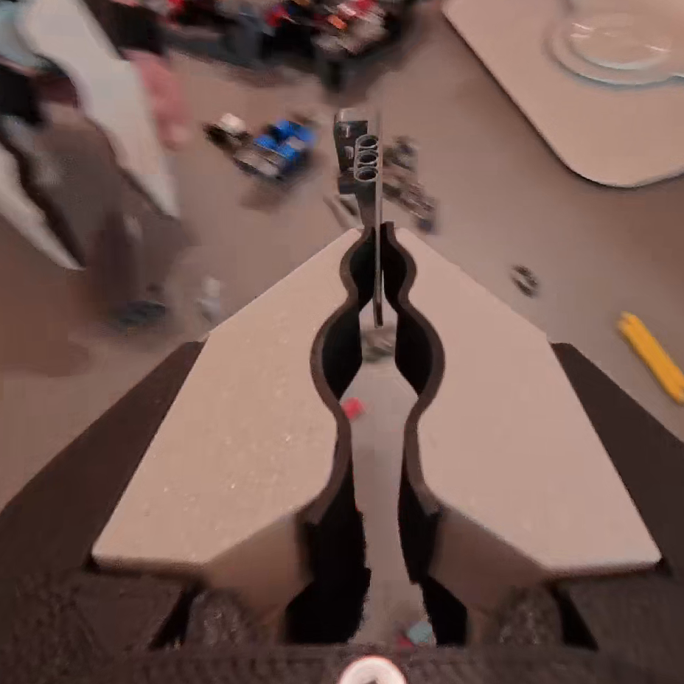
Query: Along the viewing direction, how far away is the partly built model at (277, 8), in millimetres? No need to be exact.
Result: 375
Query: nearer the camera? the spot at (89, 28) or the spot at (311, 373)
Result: spot at (311, 373)
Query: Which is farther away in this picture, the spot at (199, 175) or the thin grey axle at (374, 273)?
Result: spot at (199, 175)
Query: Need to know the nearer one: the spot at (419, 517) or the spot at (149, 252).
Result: spot at (419, 517)
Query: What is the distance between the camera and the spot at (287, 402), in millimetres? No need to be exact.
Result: 85
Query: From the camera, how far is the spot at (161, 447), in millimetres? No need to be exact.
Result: 80
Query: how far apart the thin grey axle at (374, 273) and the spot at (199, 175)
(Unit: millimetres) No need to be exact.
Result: 247
